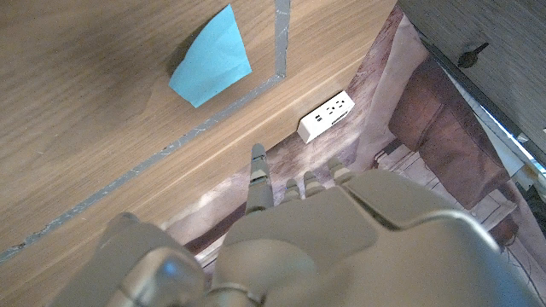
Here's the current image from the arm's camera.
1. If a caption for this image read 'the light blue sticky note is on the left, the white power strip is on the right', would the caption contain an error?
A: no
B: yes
A
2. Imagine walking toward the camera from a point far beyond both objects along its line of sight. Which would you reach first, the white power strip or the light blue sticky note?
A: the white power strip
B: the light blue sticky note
A
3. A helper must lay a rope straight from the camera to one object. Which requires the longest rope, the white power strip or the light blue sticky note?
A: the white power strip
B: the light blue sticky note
A
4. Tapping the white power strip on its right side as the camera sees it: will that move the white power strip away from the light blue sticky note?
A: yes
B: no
B
